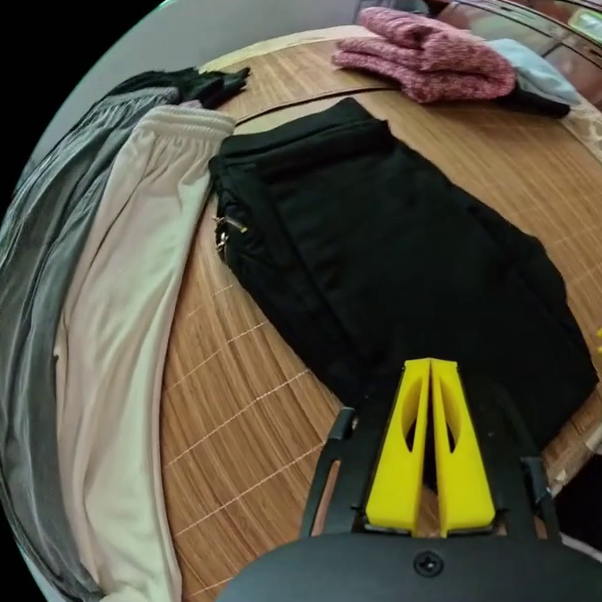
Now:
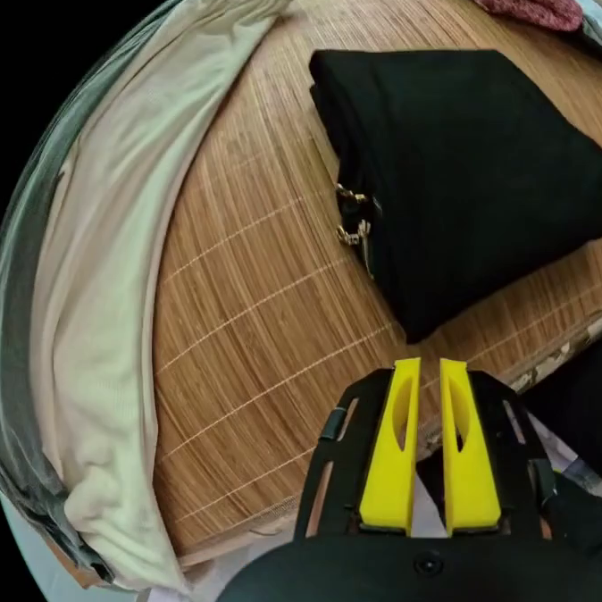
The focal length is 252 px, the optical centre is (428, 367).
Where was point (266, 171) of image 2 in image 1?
[227, 369]
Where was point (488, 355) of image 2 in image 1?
hidden
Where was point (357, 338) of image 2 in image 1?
hidden
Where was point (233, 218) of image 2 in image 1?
[209, 416]
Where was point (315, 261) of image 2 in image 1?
[282, 458]
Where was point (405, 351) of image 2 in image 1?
hidden
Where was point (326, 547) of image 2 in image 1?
on the gripper
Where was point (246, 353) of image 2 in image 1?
[241, 532]
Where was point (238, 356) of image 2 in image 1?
[236, 534]
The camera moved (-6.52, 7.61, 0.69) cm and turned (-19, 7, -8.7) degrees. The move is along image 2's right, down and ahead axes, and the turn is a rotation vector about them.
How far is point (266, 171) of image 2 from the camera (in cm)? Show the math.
Same point in image 1: (227, 369)
Lens distortion: too large to triangulate
Estimated depth ≈ 14.3 cm
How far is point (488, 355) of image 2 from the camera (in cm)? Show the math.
Same point in image 1: hidden, so can't triangulate
Estimated depth ≈ 24.1 cm
